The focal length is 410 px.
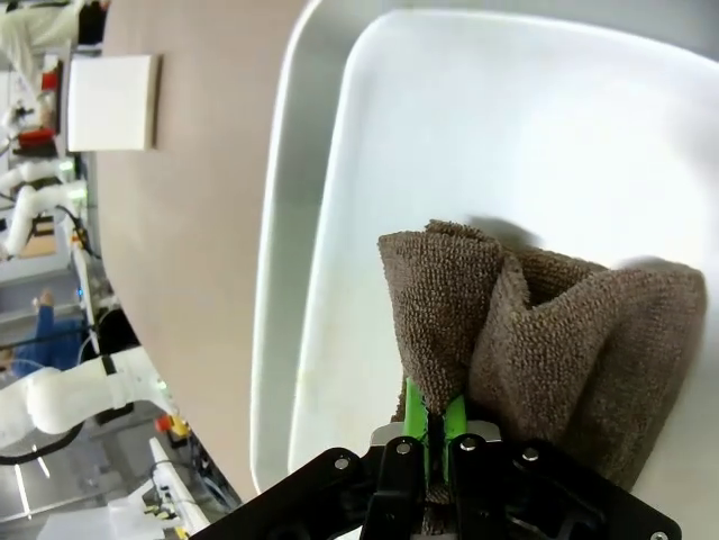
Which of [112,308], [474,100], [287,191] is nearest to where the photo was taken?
[474,100]

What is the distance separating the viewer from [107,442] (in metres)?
2.924

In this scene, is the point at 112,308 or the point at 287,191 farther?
the point at 112,308

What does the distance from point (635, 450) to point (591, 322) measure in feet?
0.160

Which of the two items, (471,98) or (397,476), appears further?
(471,98)

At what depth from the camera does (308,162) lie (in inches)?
7.53

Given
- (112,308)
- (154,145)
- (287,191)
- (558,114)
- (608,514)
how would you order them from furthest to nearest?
(112,308) > (154,145) > (287,191) > (558,114) > (608,514)

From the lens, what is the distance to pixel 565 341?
0.321 ft

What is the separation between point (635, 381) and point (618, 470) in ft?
0.102

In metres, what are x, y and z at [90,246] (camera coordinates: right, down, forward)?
(-1.413, -0.188, 1.891)

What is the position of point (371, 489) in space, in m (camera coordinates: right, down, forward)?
(0.004, 0.052, 0.094)

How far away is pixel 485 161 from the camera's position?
0.135m

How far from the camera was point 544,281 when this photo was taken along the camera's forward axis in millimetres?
118

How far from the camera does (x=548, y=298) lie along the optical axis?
11.7 cm

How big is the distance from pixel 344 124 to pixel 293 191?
0.041 m

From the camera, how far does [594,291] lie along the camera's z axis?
0.319ft

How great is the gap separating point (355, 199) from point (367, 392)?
0.318 ft

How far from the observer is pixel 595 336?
0.316 ft

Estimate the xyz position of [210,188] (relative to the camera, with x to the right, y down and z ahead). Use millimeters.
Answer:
(-110, -72, 299)

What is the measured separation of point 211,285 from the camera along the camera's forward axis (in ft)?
1.082

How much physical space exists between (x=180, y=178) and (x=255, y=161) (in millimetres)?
142

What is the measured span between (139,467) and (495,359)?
12.483ft

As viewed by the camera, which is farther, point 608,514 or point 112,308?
point 112,308
